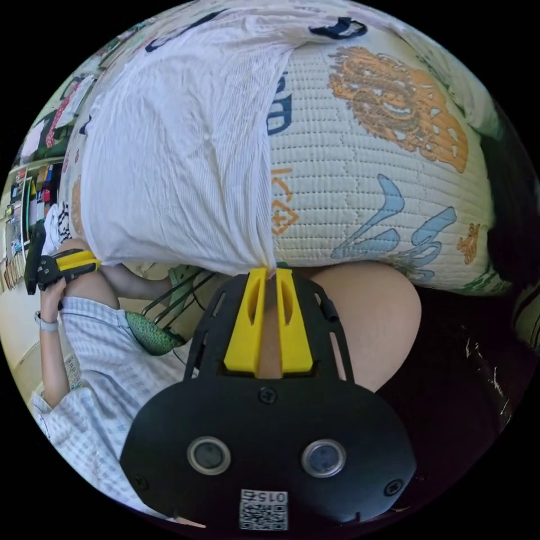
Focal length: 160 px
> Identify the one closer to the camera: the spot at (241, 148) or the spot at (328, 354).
spot at (328, 354)
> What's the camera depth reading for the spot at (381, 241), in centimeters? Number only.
12.3
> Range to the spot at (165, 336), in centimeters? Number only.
26.1
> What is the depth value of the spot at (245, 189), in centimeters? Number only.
12.7
